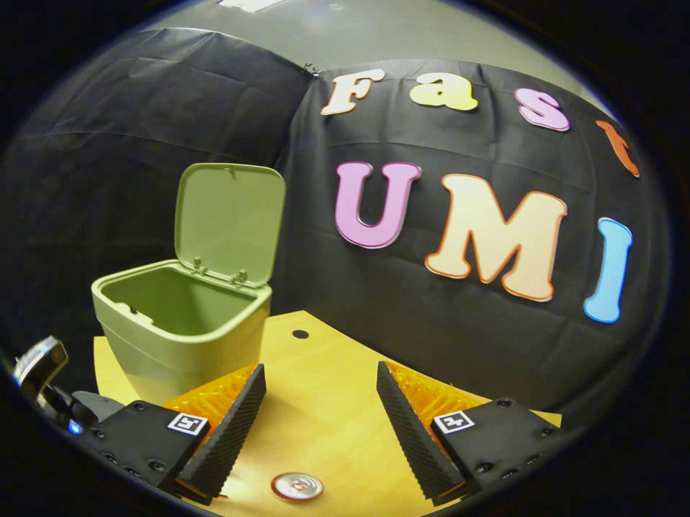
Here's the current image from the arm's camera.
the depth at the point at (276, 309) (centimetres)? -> 101 centimetres.
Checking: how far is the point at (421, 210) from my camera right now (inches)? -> 23 inches.
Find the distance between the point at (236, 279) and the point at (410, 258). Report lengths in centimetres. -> 47 centimetres.
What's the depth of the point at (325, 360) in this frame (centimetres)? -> 59 centimetres.
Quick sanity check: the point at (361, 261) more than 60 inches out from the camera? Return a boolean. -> False
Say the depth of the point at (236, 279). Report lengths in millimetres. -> 298 millimetres.
